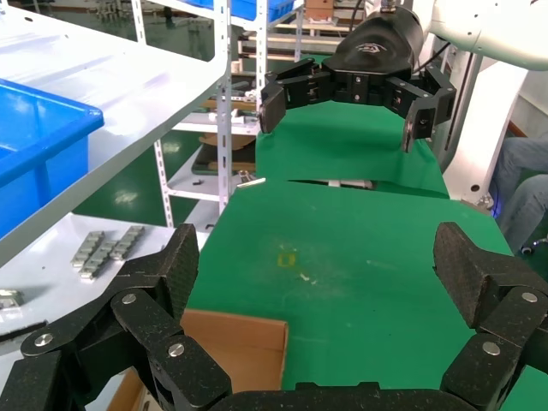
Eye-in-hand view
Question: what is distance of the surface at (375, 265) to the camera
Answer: 71.2 centimeters.

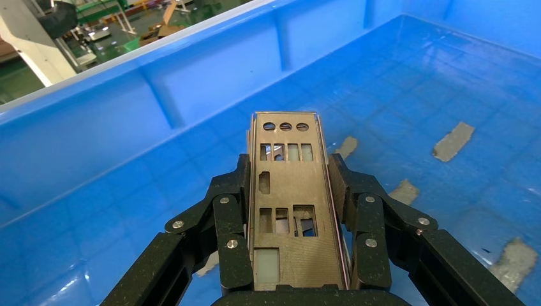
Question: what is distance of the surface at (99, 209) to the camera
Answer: 19.4 centimeters.

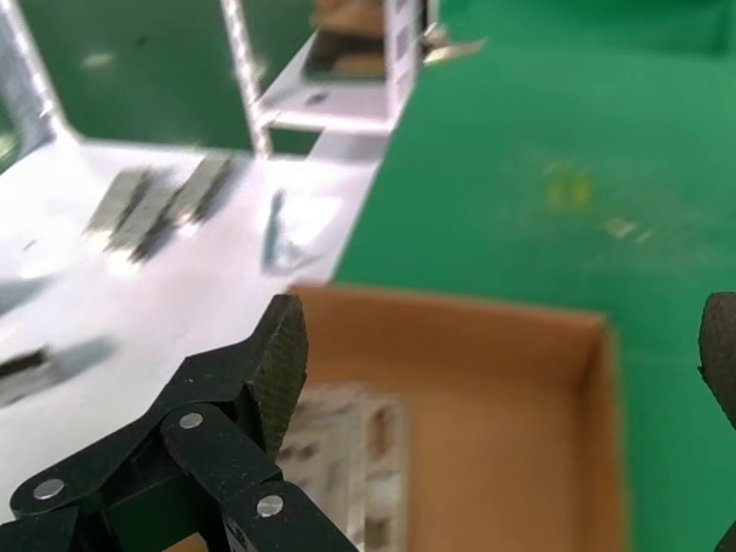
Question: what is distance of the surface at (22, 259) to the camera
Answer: 68.6 centimeters.

